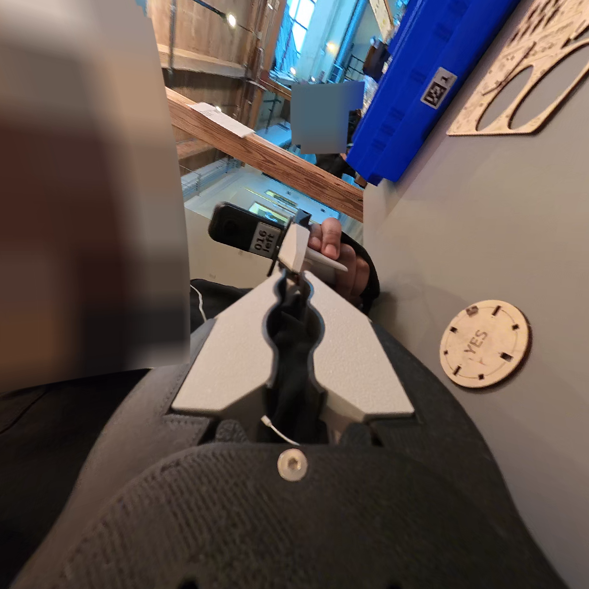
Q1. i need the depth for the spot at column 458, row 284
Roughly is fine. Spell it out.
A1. Eighteen centimetres

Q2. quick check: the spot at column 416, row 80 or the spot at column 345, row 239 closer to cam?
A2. The spot at column 345, row 239

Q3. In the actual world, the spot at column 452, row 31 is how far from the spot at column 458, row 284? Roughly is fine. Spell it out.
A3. Thirty-seven centimetres

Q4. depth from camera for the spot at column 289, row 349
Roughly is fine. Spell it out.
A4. Thirty-five centimetres

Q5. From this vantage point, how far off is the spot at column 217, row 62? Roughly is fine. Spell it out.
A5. Three hundred ninety-five centimetres

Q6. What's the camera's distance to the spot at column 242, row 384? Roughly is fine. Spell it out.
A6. Seven centimetres

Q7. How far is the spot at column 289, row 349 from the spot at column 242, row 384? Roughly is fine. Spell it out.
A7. Twenty-nine centimetres

